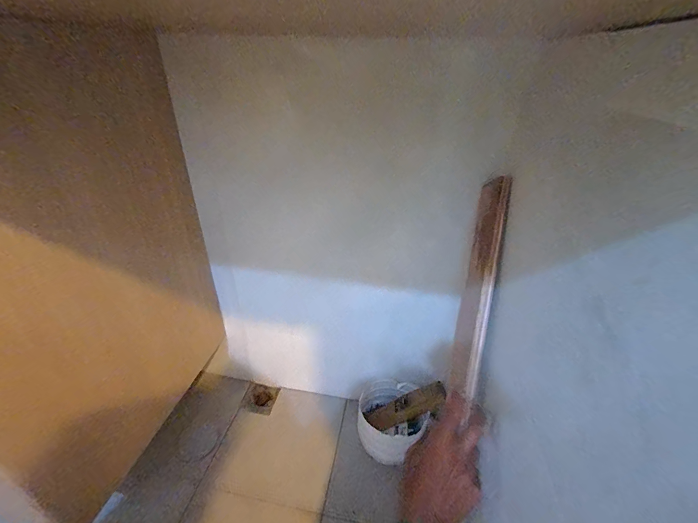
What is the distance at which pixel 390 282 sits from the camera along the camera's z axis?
82.2 cm

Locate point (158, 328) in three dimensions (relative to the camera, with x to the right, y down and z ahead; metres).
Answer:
(-0.403, 0.141, 0.679)

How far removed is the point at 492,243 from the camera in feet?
1.694

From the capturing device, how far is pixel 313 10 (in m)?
0.531

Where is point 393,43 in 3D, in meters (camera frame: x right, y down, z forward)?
(0.081, -0.396, 0.585)

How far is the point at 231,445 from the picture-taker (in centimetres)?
85.9

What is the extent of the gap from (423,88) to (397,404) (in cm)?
75.1

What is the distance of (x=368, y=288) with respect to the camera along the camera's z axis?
0.838 metres

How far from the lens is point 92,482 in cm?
61.3

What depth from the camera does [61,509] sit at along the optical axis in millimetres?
572

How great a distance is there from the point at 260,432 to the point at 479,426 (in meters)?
0.676

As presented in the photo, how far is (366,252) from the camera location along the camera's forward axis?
2.721 feet

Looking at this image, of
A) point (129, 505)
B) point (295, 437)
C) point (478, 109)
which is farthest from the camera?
point (295, 437)

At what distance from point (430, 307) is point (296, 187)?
1.457ft

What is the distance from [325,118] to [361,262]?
35.2cm

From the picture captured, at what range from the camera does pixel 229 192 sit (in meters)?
0.764

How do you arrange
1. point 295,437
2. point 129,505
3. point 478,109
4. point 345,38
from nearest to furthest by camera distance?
point 345,38
point 478,109
point 129,505
point 295,437

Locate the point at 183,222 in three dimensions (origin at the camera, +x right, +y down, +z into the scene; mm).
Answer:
(-348, -82, 676)

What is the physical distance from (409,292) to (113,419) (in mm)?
682

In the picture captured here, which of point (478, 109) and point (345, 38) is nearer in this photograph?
point (345, 38)

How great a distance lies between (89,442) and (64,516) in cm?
12.3

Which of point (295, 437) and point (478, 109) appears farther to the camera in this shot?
point (295, 437)
